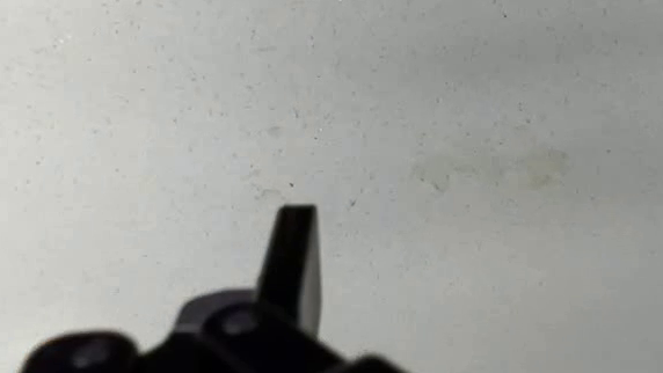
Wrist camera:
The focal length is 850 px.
| the spot at column 385, row 27 range from camera | 0.654 m. |
| the spot at column 197, row 31 range from camera | 0.653 m. |
| the spot at column 113, row 87 range from camera | 0.675 m. |
